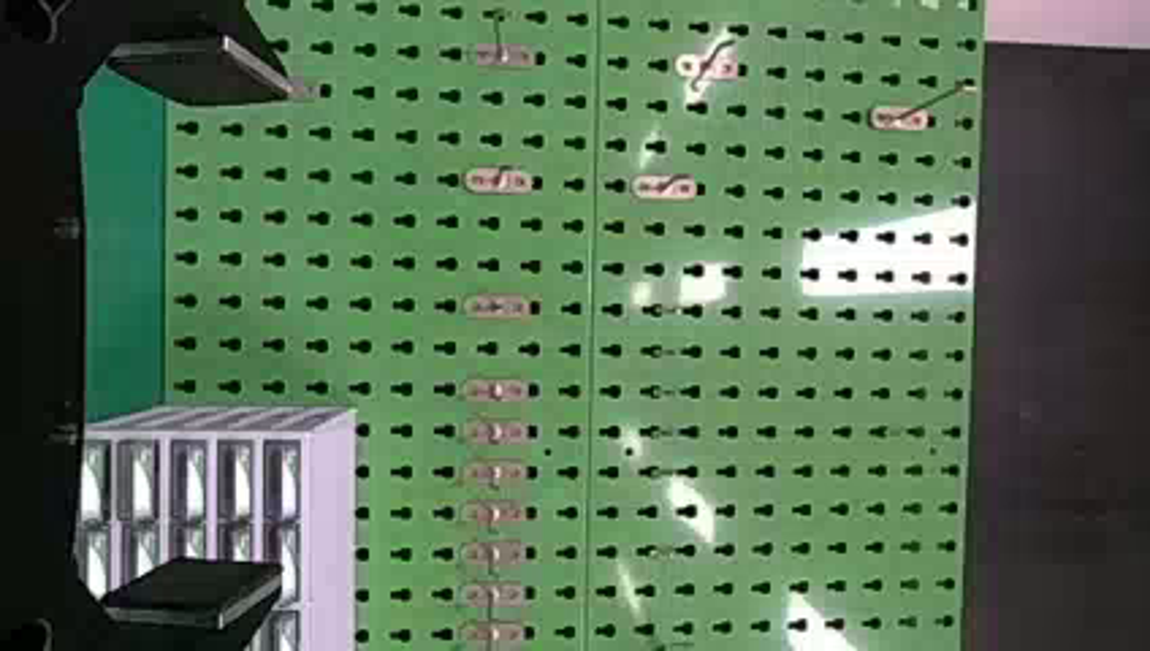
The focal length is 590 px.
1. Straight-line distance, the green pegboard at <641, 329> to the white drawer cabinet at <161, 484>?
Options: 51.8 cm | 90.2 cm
51.8 cm
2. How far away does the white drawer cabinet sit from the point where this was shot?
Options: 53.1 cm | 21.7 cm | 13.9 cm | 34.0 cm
53.1 cm
